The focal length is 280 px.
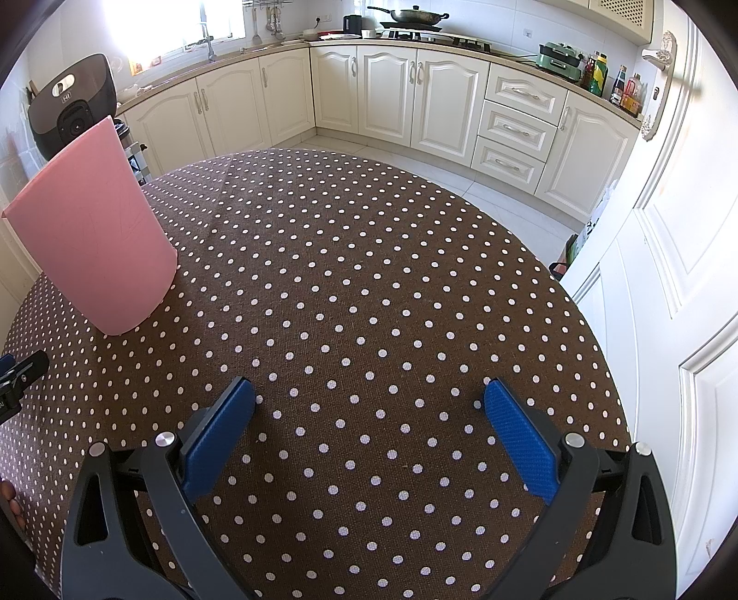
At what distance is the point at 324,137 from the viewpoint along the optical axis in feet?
5.92

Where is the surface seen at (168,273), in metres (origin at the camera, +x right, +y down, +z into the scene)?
(-0.131, -0.017, 0.153)

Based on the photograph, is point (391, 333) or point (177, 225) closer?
point (391, 333)

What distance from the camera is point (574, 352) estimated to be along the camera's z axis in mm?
126

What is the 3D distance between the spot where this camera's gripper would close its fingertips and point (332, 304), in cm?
4.2

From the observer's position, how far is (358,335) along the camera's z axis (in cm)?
13.4

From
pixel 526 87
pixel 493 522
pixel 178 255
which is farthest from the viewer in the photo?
pixel 526 87

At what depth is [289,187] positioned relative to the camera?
207 millimetres

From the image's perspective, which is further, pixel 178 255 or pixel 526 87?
pixel 526 87

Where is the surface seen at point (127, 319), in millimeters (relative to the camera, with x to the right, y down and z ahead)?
(-150, 13, 129)

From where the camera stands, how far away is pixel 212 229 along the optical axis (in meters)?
0.19

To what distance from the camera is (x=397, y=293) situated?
0.486ft

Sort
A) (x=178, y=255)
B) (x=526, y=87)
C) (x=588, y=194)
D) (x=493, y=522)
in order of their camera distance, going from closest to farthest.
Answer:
1. (x=493, y=522)
2. (x=178, y=255)
3. (x=526, y=87)
4. (x=588, y=194)

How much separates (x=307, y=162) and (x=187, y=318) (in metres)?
0.17

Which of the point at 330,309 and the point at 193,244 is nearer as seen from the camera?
the point at 330,309

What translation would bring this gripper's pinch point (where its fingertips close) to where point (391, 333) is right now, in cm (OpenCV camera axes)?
(1.0, -2.1, 0.5)

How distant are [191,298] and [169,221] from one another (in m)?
0.10

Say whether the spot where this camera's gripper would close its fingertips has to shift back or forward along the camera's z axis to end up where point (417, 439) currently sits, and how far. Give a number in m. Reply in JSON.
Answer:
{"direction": "back", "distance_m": 0.023}

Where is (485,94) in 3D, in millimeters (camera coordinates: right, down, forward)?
(585, -1020, 1053)

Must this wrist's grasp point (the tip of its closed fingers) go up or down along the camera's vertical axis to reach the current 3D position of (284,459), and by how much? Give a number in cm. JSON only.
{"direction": "down", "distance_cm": 2.9}

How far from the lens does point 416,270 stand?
15.7cm

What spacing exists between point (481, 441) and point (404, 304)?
76 millimetres

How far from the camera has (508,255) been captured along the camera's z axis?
165 millimetres

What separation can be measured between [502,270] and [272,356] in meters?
0.14

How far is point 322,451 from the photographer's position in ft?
0.34

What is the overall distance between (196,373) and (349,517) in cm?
9.8

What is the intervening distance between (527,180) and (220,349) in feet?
5.23
